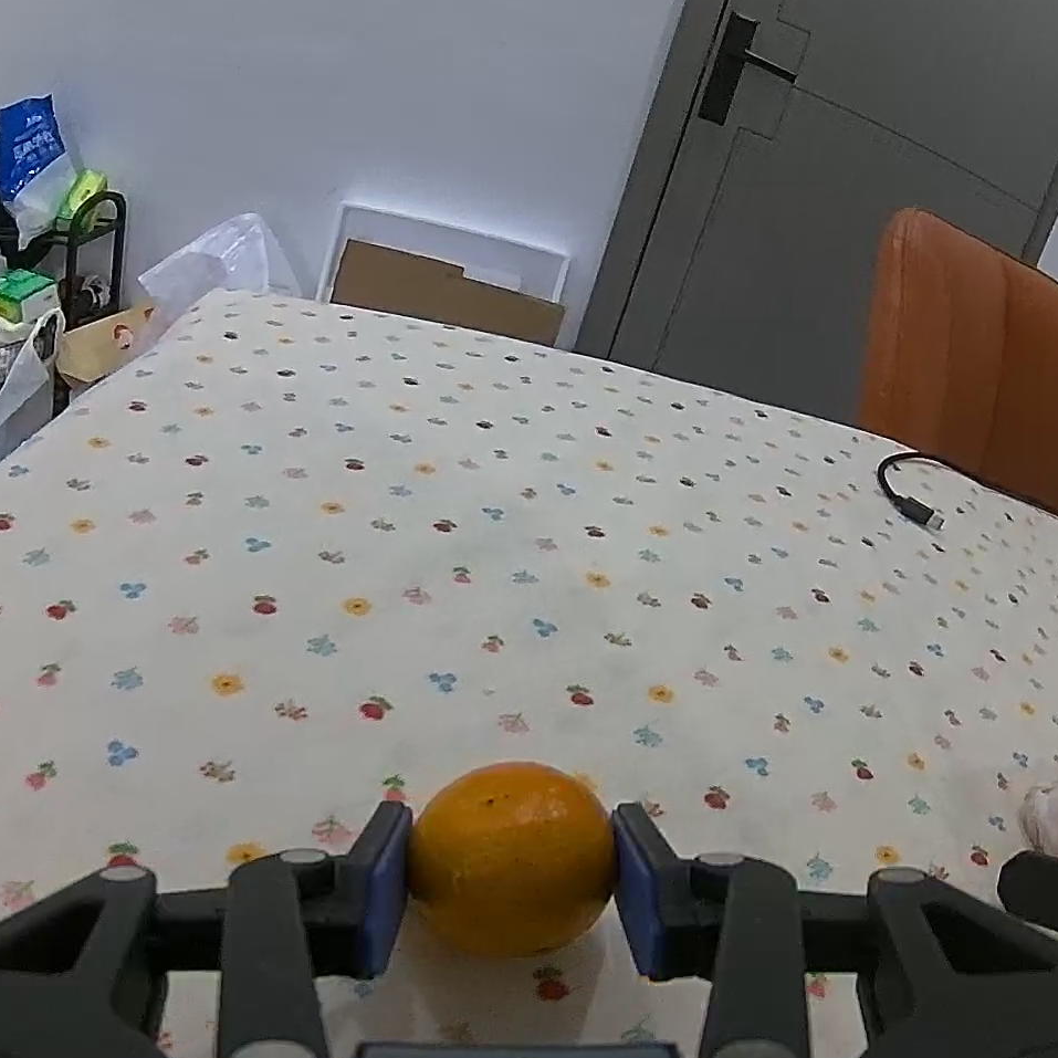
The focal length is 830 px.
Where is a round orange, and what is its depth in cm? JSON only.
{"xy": [509, 855], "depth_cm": 12.4}
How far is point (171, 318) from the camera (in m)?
1.307
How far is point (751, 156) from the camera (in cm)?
130.0
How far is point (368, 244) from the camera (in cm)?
139.4
